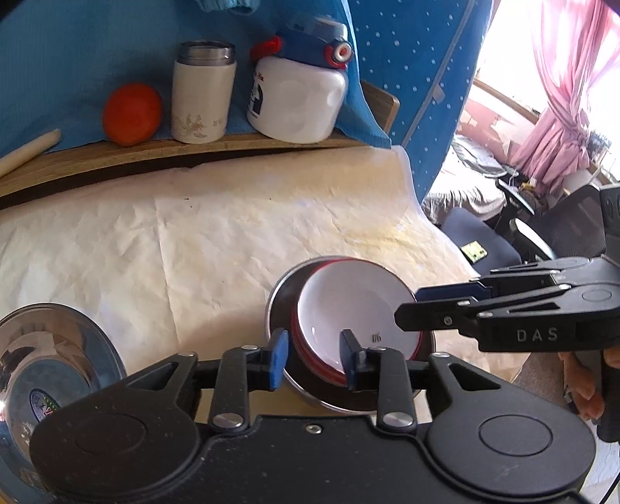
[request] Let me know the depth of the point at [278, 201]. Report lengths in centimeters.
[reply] 34.9cm
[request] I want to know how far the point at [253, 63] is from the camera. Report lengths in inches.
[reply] 11.2in
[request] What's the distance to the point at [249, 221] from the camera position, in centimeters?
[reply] 31.3cm
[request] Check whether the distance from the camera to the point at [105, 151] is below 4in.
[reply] Nope
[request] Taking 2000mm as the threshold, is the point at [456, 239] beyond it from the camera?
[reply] Nope
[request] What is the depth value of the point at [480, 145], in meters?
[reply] 2.081m
